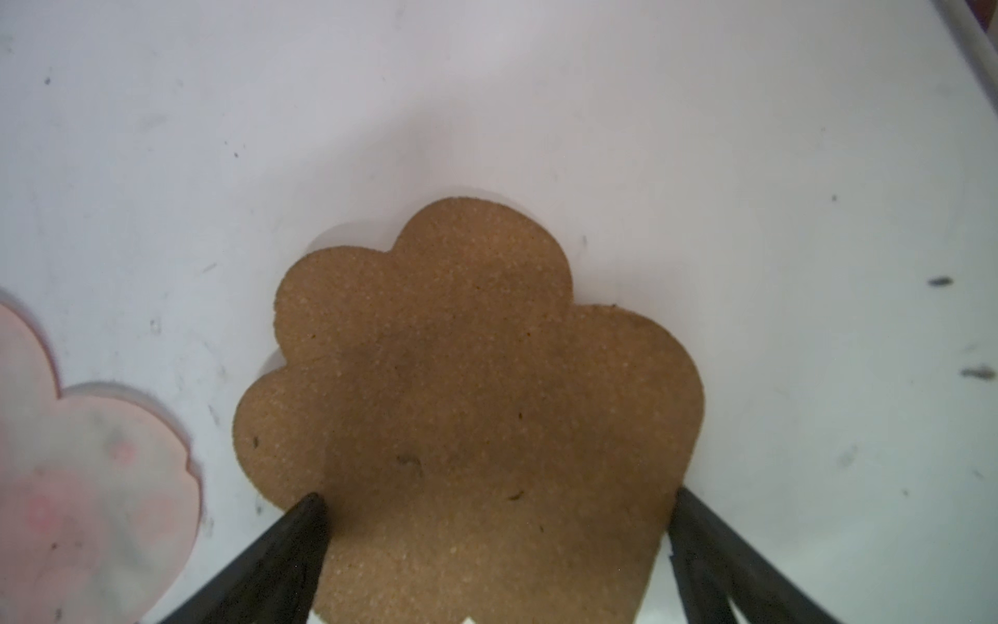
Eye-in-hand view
Would you say the brown coaster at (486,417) is less than 0.04 m from the gripper's fingertips? yep
